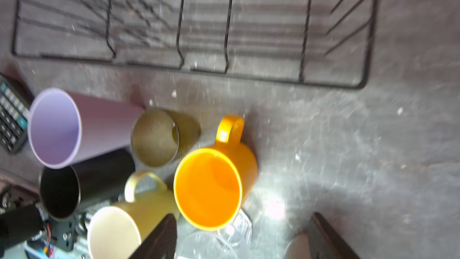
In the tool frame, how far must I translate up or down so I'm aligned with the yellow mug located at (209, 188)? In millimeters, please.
133 down
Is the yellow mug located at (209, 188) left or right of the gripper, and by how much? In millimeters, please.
46 to the left
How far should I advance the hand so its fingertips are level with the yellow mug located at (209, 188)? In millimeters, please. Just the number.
150
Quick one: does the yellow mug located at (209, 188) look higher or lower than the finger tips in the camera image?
higher
